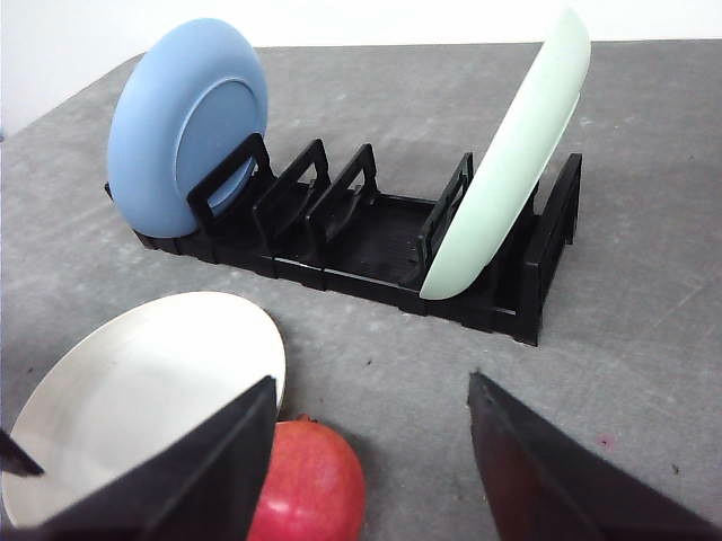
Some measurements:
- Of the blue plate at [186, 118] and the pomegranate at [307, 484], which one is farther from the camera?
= blue plate
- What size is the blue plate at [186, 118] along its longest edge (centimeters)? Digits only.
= 17.5
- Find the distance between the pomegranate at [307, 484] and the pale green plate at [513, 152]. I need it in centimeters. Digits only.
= 18.7
